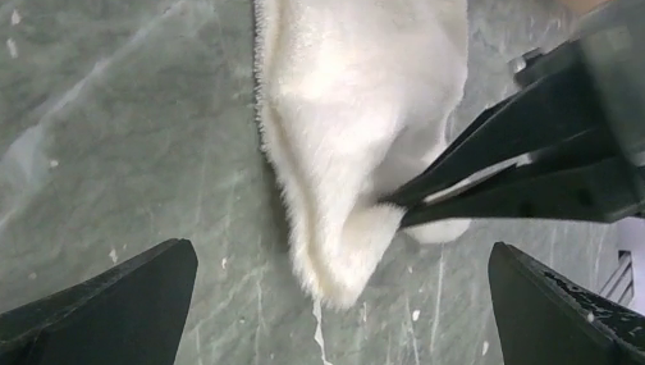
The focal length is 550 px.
From the lens, the surface at [257, 56] is about 24 cm away.
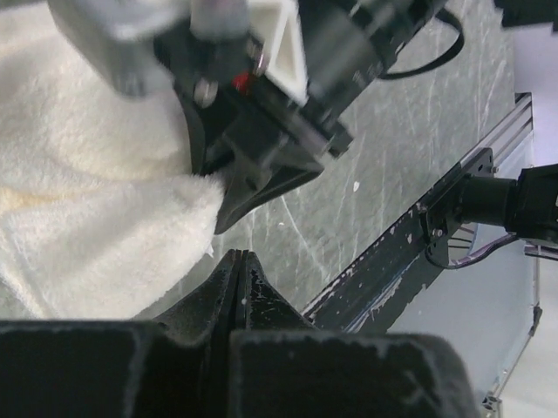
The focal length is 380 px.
From the lens, the surface at [10, 58] is about 18 cm away.
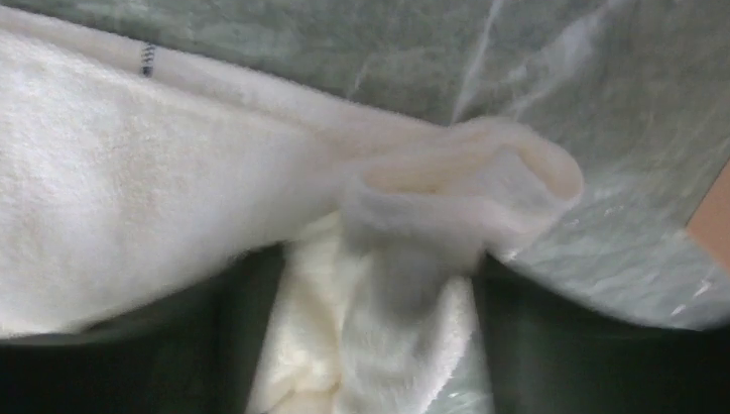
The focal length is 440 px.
From the lens, the surface at [284, 170] is about 13 cm away.
